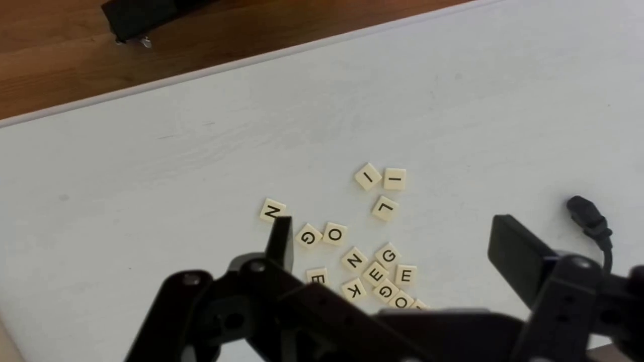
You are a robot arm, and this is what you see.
Operator: please estimate depth for the table near (200,176)
(in m) Answer in JSON.
Robot: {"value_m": 0.309}
Operator: Work out how far the plug near (585,215) is from the camera's viewpoint. (in m) Answer in JSON.
Robot: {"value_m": 0.327}
Operator: Judging from the image, how far is the plug near (585,215) from the table near (200,176)? (in m) Answer in JSON.
Robot: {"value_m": 0.337}
Operator: Which one is closer to the lens, pixel (538,314) or the tiles near (354,260), in this image? Answer in JSON.
Robot: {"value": "pixel (538,314)"}
Operator: please estimate depth for pixel (37,22)
(in m) Answer in JSON.
Robot: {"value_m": 0.820}
